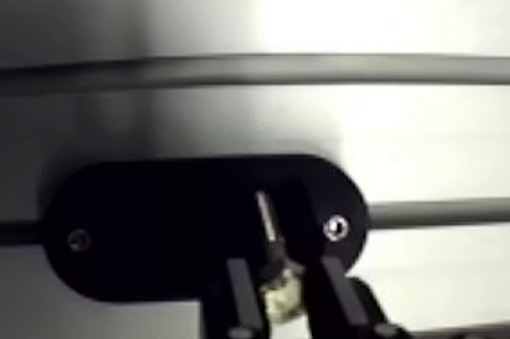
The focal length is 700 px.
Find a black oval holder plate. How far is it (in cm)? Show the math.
Pixel: (150, 220)
Endpoints: (42, 235), (368, 221)
Span in the image = √((368 - 42)² + (235 - 221)²) = 326 px
Real span ≈ 10.3 cm
Distance from the camera = focal length · real span / span in the image = 700 · 10.3 / 326 = 22.1 cm
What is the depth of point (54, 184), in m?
0.220
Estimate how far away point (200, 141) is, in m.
0.217
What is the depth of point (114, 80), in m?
0.217
